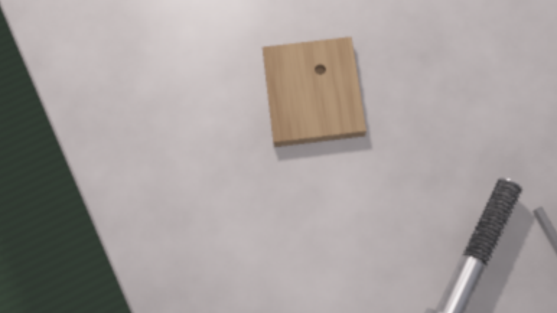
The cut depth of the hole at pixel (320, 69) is 0.3 in.
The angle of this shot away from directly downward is 16°.
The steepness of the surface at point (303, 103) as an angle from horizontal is 0°.
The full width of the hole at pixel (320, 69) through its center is 0.3 in.
